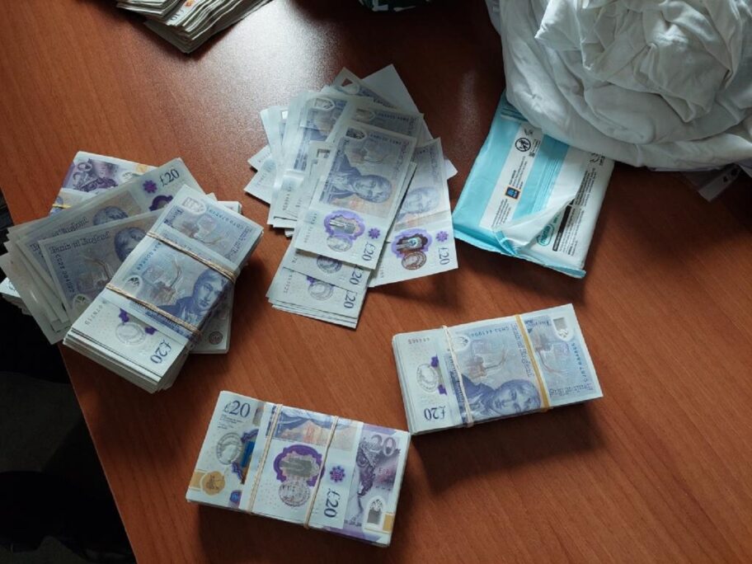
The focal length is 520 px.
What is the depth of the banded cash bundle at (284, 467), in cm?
37.2
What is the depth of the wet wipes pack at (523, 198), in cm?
46.6
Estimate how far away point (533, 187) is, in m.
0.45
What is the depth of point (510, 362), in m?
0.39
